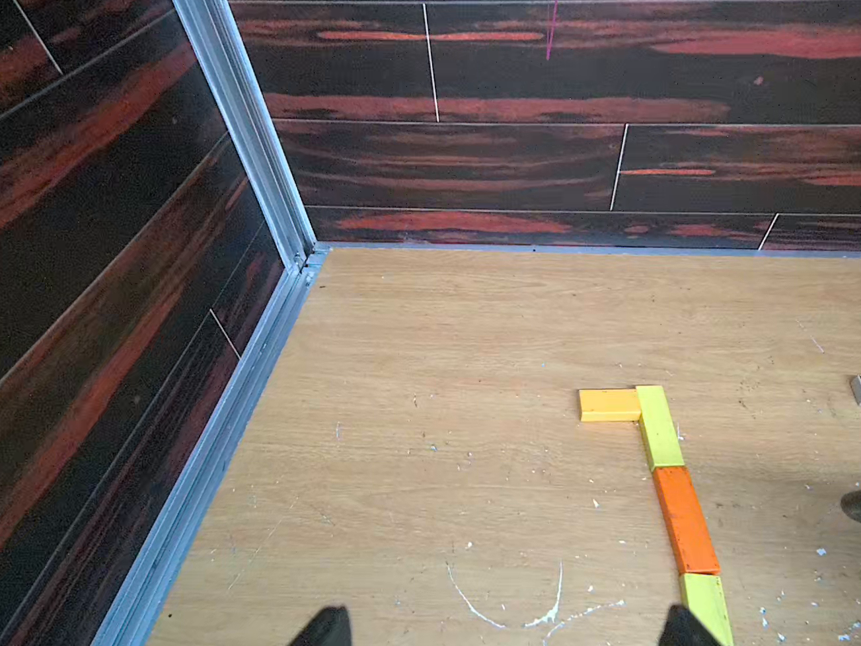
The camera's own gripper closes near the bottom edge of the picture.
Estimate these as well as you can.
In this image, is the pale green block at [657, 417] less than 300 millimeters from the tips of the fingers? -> no
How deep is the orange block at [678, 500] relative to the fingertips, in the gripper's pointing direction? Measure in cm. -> 24.0 centimeters
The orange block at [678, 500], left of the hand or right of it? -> right
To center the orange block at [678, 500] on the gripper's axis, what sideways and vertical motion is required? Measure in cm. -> 16.3 centimeters right; 17.8 centimeters down
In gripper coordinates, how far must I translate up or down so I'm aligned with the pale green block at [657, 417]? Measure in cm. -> 14.4 centimeters down
